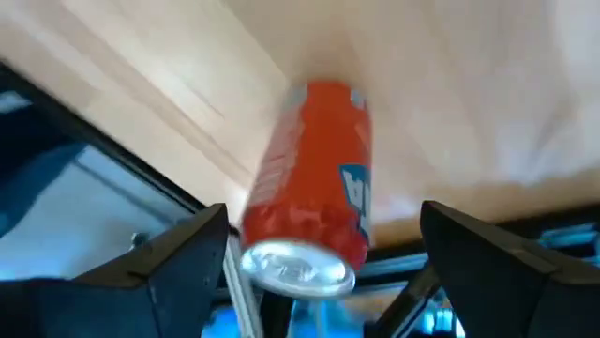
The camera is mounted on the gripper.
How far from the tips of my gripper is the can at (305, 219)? About 9 millimeters.
